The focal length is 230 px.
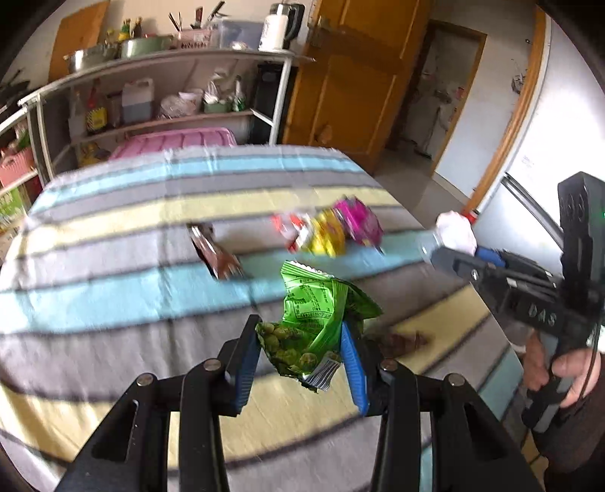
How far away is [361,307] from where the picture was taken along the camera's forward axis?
0.123 m

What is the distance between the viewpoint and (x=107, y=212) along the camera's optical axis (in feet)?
0.640

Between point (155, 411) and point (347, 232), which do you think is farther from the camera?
point (347, 232)

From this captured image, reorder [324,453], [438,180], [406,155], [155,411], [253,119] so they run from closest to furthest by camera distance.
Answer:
[155,411], [324,453], [253,119], [438,180], [406,155]

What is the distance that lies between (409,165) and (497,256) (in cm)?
260.2

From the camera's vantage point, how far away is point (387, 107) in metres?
1.179

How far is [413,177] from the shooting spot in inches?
78.88

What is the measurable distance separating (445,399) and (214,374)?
0.078m

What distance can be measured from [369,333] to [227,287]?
0.116 m

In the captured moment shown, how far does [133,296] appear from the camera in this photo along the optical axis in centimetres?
14.4

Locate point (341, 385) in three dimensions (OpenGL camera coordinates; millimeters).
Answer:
(28, -83, -138)

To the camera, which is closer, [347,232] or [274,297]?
[274,297]

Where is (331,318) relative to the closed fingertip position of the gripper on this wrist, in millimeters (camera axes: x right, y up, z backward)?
(15, 8, 24)

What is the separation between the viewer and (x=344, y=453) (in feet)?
0.343

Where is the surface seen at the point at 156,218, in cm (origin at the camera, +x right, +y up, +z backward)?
(-14.7, 4.3, -20.5)

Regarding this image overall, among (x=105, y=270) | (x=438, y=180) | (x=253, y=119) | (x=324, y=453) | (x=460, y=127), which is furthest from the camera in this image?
(x=438, y=180)

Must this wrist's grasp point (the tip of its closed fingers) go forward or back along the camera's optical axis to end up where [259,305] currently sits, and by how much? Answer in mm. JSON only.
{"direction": "forward", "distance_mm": 38}

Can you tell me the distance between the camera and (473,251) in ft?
0.505

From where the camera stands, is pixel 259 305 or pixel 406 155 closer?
pixel 259 305

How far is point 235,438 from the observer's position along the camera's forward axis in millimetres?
101

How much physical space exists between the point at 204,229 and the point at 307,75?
1073mm

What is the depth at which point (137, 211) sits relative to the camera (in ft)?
0.674

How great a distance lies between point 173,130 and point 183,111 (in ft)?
0.362

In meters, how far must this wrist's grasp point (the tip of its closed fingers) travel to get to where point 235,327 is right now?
0.050

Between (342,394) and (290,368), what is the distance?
0.199ft

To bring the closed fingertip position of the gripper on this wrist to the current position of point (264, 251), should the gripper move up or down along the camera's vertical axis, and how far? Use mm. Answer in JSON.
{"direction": "up", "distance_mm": 43}

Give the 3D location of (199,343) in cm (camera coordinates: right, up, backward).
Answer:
(-6.6, -5.4, -13.7)
